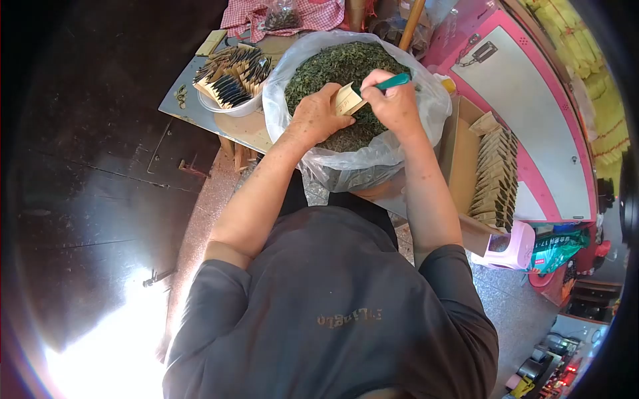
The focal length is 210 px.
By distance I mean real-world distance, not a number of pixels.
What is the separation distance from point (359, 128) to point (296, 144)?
0.176 m

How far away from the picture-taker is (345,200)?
1.827 ft

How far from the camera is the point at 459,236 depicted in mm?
268

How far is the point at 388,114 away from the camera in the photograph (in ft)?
0.812

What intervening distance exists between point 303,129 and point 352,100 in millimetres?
98

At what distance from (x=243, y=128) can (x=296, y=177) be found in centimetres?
19.6

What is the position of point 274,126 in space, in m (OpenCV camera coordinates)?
(-0.089, -0.125, 0.338)

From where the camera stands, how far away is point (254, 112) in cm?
41.9

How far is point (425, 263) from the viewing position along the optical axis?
27.7cm

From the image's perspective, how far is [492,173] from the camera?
0.432 meters

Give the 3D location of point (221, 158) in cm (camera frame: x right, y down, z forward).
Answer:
(-51.9, -19.6, 91.9)

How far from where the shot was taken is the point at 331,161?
1.066 ft

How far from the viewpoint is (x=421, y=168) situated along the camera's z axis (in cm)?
26.9

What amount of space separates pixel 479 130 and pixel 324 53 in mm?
507

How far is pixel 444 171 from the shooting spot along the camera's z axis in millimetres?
421

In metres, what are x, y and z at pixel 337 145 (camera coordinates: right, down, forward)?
(0.022, -0.091, 0.353)

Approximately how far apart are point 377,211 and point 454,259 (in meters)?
0.293

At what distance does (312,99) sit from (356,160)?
0.389ft
